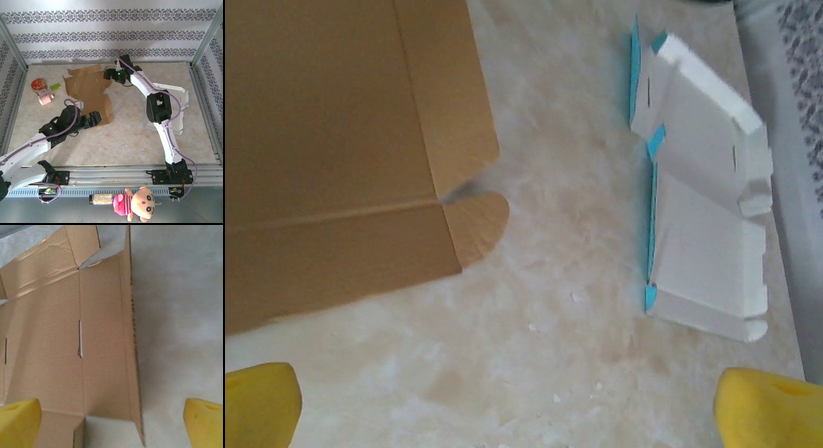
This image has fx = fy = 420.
Along the optical axis, point (x=797, y=183) is offset behind the cardboard at (x=298, y=136) by 18 in.
The distance separating the cardboard at (x=298, y=136) and point (x=312, y=332) is roughly 4 in.
The vector from point (x=240, y=217) to point (x=488, y=134) has a length of 6 in.
The distance between the lens and point (x=312, y=332) is 8 in.
